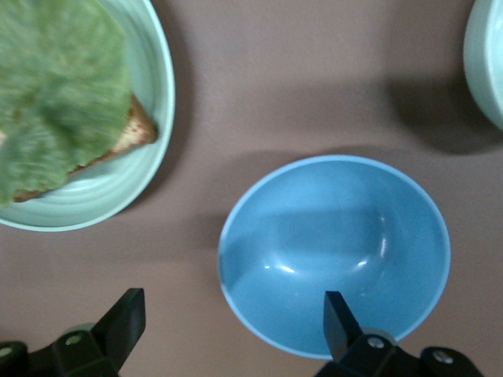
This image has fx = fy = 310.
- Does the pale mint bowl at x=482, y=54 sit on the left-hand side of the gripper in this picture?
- no
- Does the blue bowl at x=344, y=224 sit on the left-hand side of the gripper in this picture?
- no
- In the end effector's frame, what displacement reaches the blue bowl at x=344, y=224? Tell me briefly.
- It's 7.7 cm right, 3.3 cm up and 6.5 cm forward.
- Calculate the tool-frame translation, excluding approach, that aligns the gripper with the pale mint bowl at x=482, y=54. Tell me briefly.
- It's 13.4 cm right and 13.6 cm up.
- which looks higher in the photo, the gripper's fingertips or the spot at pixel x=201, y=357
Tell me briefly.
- The gripper's fingertips are higher in the photo.
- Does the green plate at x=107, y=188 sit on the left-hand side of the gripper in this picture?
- yes
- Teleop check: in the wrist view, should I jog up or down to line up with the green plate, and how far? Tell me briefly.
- 5.9 cm up in the wrist view.
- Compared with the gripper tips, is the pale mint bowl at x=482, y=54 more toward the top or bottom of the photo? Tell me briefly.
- The pale mint bowl at x=482, y=54 is nearer the top of the photo than the gripper tips.
